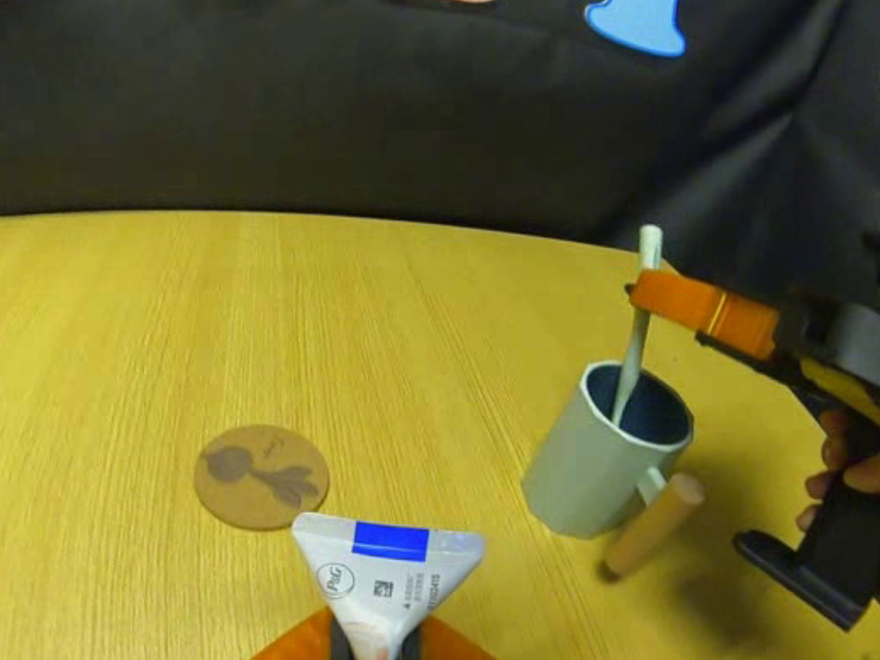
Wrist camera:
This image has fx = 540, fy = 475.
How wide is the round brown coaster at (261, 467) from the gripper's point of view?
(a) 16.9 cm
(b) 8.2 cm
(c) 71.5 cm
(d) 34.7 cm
b
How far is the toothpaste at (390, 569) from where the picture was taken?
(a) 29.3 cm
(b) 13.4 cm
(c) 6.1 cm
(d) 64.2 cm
b
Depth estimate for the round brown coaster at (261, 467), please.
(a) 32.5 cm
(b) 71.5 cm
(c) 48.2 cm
a
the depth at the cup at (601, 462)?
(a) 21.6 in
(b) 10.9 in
b
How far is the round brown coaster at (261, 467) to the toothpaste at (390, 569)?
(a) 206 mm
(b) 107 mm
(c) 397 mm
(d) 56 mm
a
